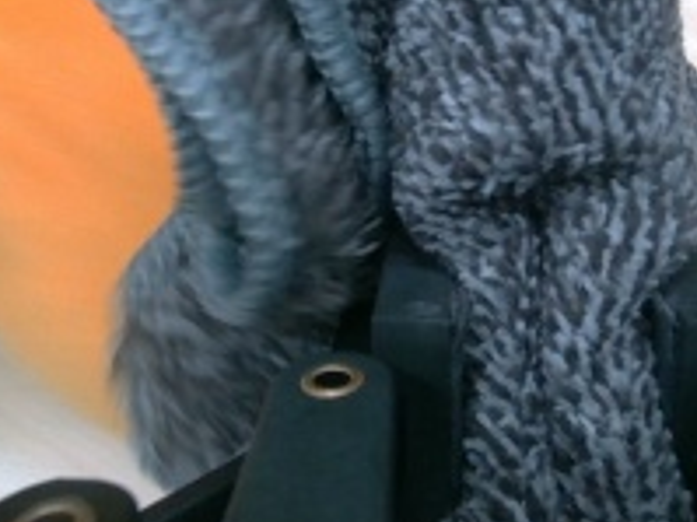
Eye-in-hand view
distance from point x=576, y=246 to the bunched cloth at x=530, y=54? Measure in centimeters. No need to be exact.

I get 2 cm.

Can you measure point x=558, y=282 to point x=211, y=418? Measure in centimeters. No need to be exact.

Close to 5 cm.

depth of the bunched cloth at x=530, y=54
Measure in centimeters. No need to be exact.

Maybe 7 cm.

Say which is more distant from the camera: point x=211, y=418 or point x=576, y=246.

Looks like point x=211, y=418.

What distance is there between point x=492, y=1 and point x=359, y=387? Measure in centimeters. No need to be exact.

They're about 4 cm apart.

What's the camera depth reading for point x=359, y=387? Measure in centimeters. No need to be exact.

Estimated at 7 cm.

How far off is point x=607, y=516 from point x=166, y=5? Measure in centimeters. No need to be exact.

About 6 cm.

